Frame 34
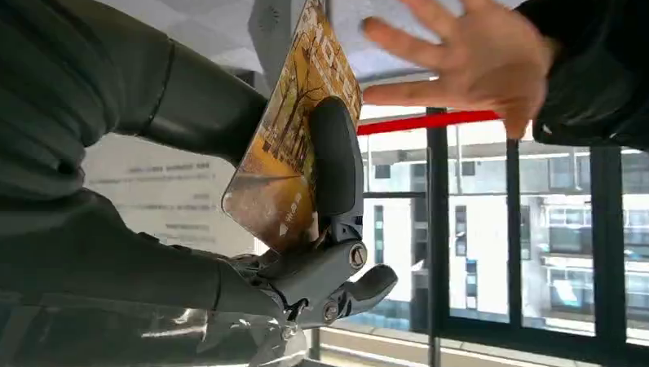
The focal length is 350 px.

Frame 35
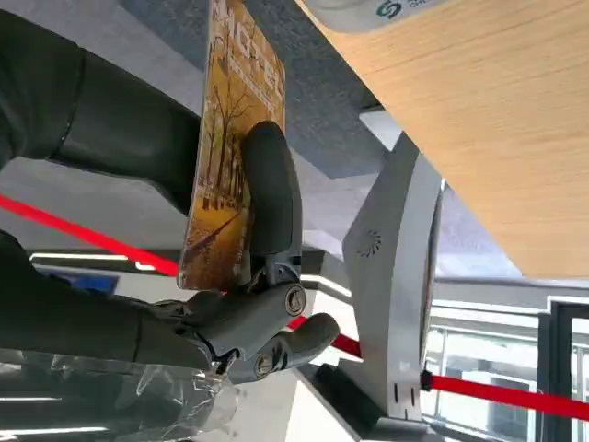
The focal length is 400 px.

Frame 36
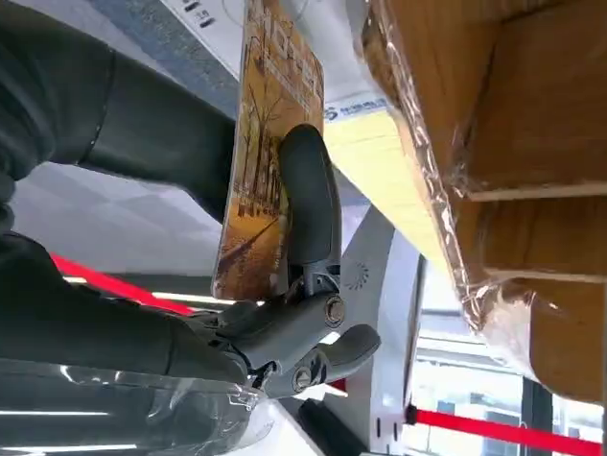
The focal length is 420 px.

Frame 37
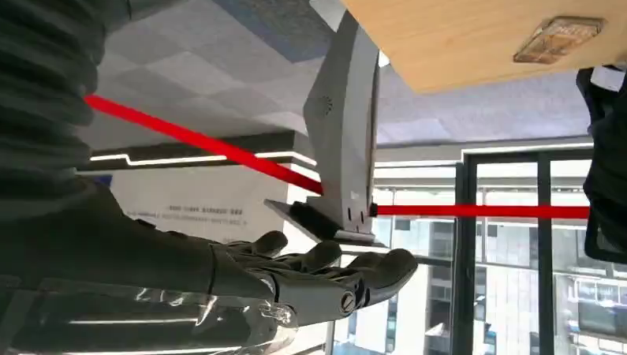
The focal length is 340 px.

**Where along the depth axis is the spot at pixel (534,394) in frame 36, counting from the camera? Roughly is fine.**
roughly 319 cm

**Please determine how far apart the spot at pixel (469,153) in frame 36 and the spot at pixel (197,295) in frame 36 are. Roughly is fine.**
roughly 489 cm

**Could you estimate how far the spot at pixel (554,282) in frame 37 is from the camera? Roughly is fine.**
roughly 308 cm

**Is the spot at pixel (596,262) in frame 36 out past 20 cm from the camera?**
no

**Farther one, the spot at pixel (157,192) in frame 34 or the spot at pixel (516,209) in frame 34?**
the spot at pixel (157,192) in frame 34

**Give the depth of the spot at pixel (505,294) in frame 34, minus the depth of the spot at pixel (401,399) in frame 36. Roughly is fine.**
205 cm

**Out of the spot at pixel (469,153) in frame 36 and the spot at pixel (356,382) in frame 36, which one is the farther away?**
the spot at pixel (356,382) in frame 36

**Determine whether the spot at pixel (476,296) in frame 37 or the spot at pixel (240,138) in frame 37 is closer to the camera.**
the spot at pixel (476,296) in frame 37

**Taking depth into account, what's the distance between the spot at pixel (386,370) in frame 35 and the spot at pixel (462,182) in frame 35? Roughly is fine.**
roughly 89 cm

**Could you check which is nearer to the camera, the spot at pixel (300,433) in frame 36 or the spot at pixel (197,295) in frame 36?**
the spot at pixel (300,433) in frame 36

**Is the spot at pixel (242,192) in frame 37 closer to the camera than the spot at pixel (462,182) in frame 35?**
no

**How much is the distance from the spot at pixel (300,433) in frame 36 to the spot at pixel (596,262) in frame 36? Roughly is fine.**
roughly 111 cm

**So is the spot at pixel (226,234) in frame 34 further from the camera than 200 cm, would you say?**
yes

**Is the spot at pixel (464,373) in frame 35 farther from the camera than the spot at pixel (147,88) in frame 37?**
yes

